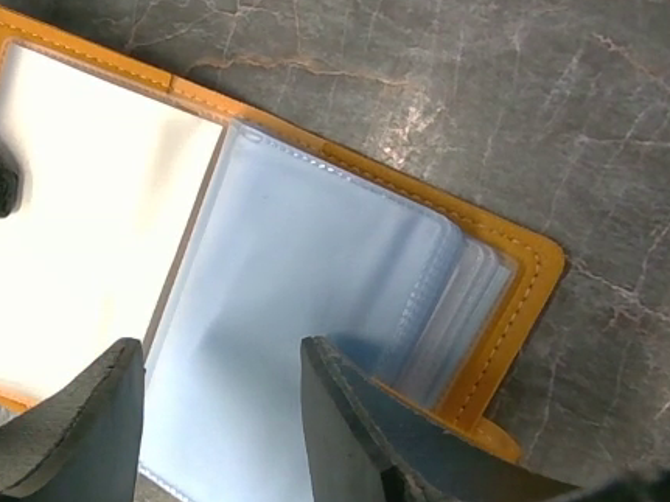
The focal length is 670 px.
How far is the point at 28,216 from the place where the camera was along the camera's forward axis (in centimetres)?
17.0

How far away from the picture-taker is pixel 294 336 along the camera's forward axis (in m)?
0.155

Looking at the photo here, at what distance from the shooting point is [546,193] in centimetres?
14.6

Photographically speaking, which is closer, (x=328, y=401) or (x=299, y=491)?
(x=328, y=401)

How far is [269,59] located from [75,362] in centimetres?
9.6

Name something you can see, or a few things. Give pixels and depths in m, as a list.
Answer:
- flat orange folding card holder (524, 288): 0.146 m
- light blue plastic card (303, 272): 0.152 m
- grey stone-look bench (661, 86): 0.138 m

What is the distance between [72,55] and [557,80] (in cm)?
11.5

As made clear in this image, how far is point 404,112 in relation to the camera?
0.155m

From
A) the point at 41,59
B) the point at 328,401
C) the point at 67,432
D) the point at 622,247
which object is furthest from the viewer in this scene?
the point at 41,59

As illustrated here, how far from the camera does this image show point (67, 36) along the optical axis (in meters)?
0.165

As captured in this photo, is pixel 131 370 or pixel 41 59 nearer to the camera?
pixel 131 370

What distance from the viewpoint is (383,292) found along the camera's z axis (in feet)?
0.478

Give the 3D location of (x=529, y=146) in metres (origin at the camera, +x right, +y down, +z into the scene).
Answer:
(0.039, -0.021, 0.147)

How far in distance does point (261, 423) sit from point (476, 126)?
0.083 metres

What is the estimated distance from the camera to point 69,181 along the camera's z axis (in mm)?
168

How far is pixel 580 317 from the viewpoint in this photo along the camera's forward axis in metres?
0.145

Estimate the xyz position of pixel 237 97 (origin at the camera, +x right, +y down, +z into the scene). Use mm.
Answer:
(-25, -39, 170)

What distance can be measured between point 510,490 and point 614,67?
0.325 feet
